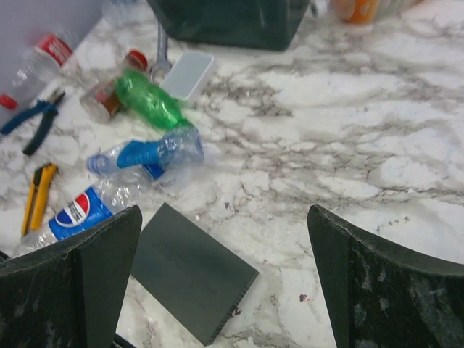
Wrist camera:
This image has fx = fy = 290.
Q1. How far do I shift left or right to line up with the green bottle at (141, 96), in mm? Roughly is fine.
A1. Left by 142 mm.

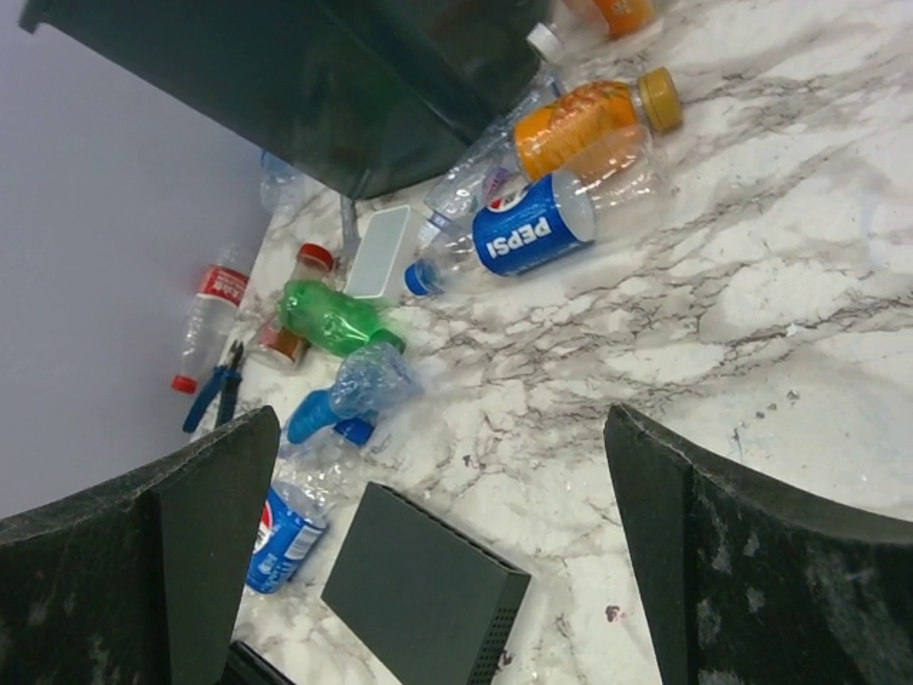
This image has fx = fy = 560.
Q2. How far do I shift left or right to line up with the orange bottle at (597, 107), in mm? Roughly is fine.
A2. Right by 102 mm.

